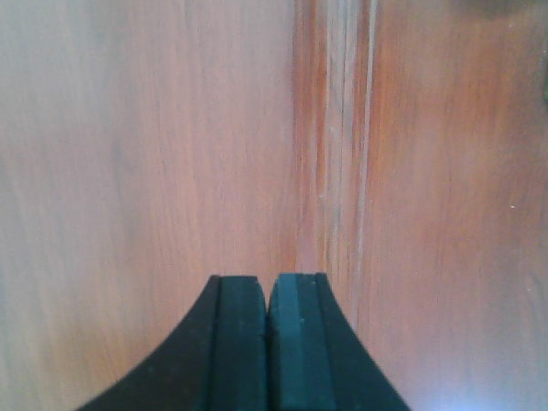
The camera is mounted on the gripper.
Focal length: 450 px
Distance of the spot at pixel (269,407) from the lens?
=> Maybe 0.07m.
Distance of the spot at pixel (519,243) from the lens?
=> Maybe 0.41m.
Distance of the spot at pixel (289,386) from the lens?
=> Maybe 0.07m.
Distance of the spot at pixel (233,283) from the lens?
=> Maybe 0.10m.
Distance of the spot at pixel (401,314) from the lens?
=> Maybe 0.46m.
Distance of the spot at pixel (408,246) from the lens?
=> Maybe 0.42m.
